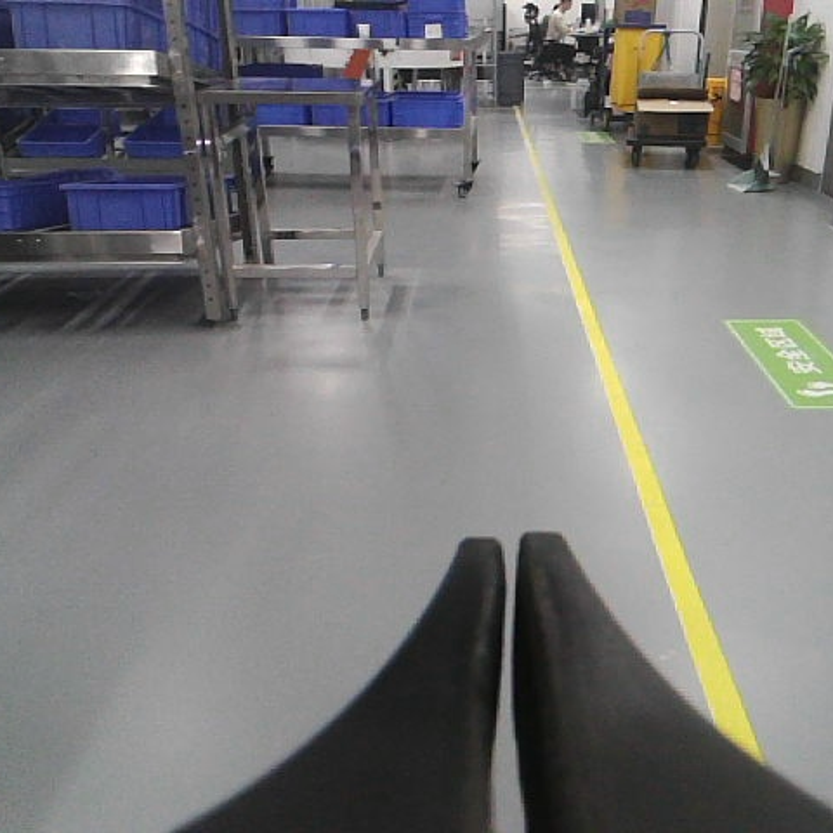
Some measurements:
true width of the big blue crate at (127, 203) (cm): 17
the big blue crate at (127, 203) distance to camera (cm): 273
